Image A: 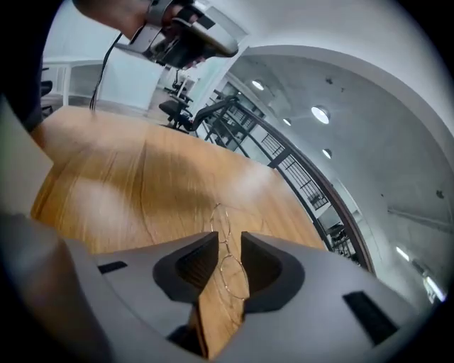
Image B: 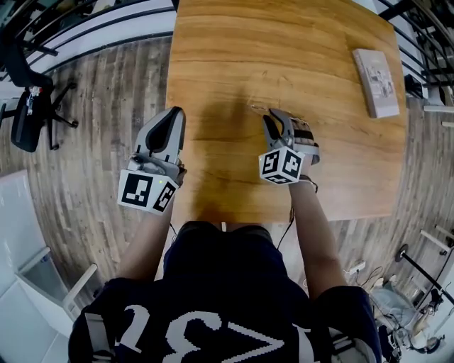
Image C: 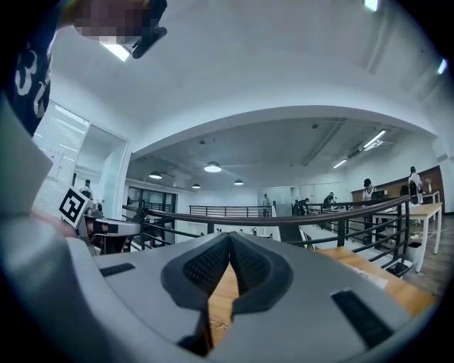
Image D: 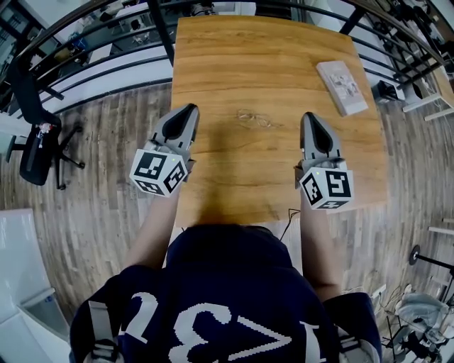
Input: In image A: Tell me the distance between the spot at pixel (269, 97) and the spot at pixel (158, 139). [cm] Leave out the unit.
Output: 602.5
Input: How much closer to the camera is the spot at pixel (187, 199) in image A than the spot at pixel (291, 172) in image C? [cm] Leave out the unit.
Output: 574.7
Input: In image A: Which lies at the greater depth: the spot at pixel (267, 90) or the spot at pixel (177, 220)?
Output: spot at pixel (267, 90)
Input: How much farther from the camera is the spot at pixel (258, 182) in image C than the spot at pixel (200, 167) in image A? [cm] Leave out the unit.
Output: 622.7
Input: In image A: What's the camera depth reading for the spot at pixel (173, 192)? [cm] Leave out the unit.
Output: 15.6
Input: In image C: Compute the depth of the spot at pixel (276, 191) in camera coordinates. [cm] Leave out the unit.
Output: 644.5
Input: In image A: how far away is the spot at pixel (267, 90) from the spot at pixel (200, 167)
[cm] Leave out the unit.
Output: 583.9
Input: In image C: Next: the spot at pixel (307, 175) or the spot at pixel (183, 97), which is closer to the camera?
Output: spot at pixel (183, 97)
